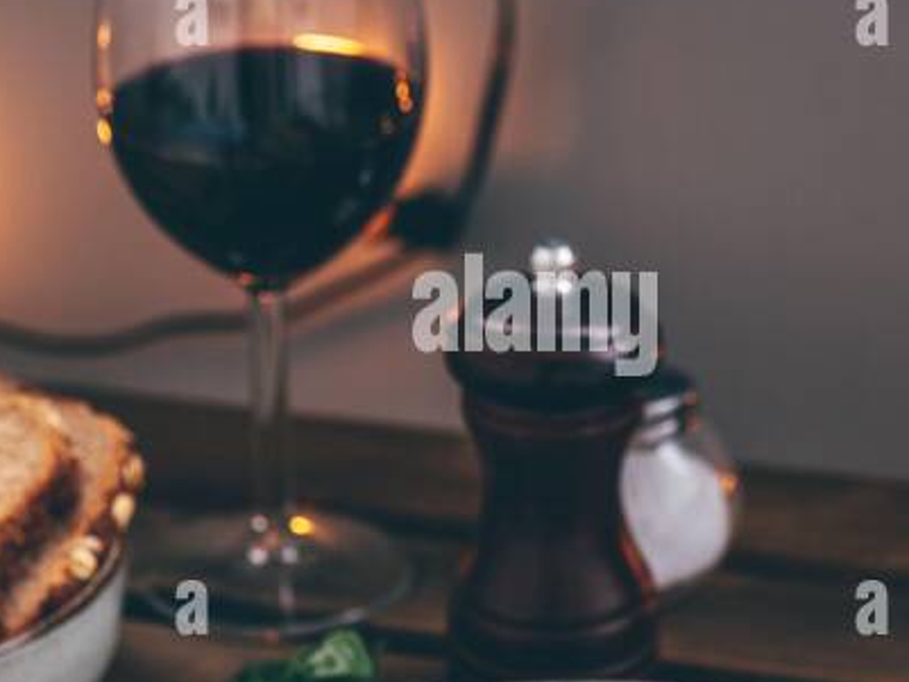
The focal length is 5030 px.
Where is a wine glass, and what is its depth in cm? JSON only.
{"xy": [264, 139], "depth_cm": 126.0}
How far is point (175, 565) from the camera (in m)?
1.374
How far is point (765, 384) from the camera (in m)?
1.478
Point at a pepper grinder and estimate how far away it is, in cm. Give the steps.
Location: (547, 499)
Opposite edges: (540, 245), (556, 678)
Size in the image = √((556 - 540)² + (678 - 245)²) = 433 px
Real size ≈ 11.0 cm
Distance from the camera = focal length · real size / size in the image = 5030 · 11.0 / 433 = 127.8 cm
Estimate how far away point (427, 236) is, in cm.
149.4
